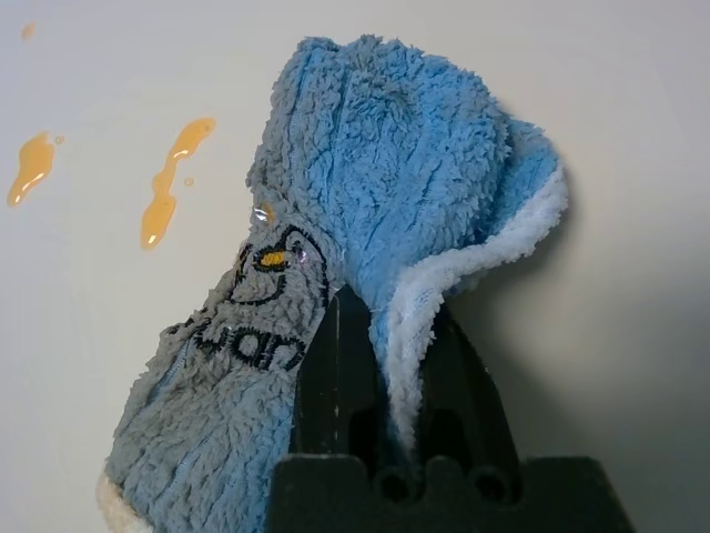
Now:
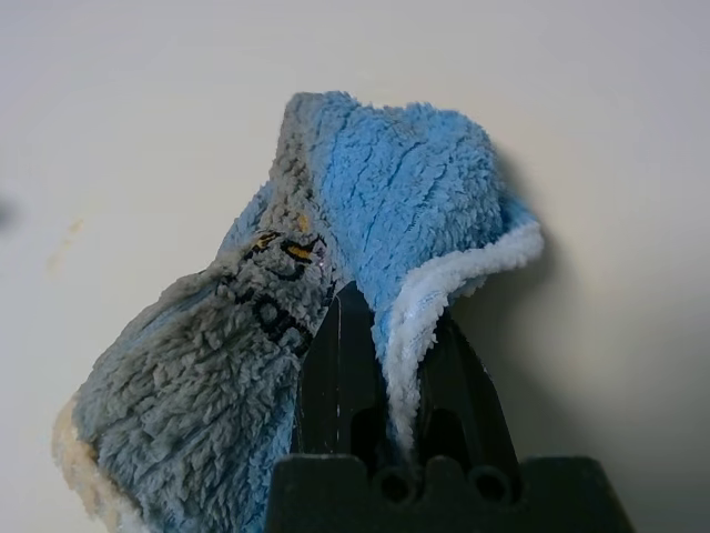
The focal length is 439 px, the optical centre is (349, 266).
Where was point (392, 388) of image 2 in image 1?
moved
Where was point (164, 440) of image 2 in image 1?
moved
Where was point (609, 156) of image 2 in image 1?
out of view
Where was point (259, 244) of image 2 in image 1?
moved
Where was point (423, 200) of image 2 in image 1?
moved
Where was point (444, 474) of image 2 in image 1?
on the gripper
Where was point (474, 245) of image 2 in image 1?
moved
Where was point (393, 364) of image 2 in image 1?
moved
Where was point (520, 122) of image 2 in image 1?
out of view
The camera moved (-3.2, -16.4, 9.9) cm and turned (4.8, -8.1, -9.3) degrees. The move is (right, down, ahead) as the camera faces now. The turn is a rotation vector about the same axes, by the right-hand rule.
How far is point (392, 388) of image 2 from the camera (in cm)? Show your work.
In image 1: it moved, so can't triangulate
Depth ≈ 8.4 cm
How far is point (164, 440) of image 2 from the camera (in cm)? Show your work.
In image 1: it moved, so can't triangulate
Depth ≈ 9.8 cm
